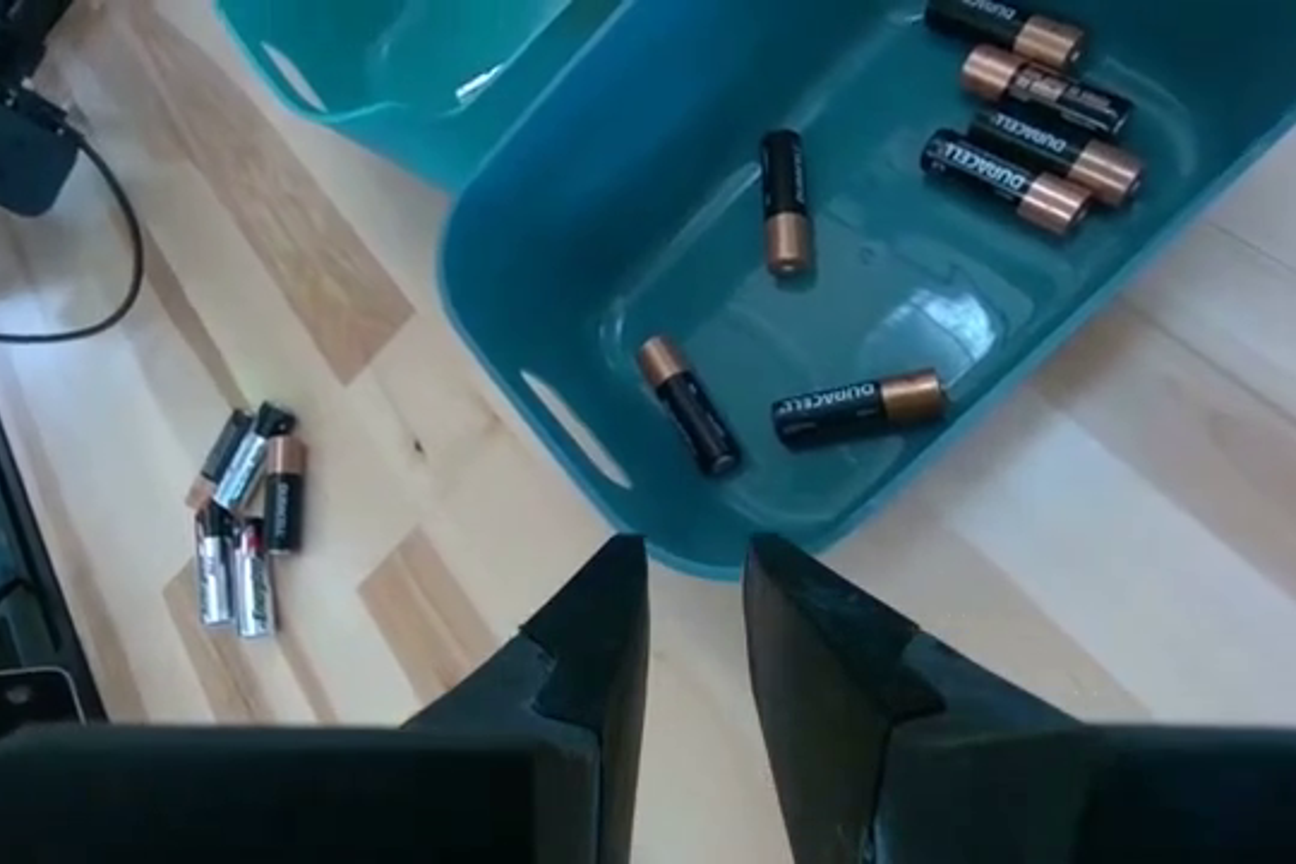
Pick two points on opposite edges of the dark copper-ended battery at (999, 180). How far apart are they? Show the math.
Physical span ≈ 5.0 cm
Endpoints: (924, 148), (1083, 217)
Apparent span = √((1083 - 924)² + (217 - 148)²) = 173 px
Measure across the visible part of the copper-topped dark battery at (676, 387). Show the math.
Physical span ≈ 5.1 cm
Endpoints: (650, 342), (727, 472)
Apparent span = √((727 - 650)² + (472 - 342)²) = 151 px
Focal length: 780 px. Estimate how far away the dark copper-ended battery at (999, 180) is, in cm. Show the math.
Depth = focal length × physical span / apparent span = 780 × 5.0 / 173 = 22.5 cm
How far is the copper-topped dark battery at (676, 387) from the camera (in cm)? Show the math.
Depth = focal length × physical span / apparent span = 780 × 5.1 / 151 = 26.3 cm
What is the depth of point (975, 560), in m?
0.221
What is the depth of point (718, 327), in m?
0.267
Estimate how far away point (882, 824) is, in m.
0.067
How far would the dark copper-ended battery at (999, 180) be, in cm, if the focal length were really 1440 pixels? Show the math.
Depth = focal length × physical span / apparent span = 1440 × 5.0 / 173 = 41.6 cm
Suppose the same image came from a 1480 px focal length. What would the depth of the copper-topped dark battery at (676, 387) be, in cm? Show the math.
Depth = focal length × physical span / apparent span = 1480 × 5.1 / 151 = 50.0 cm
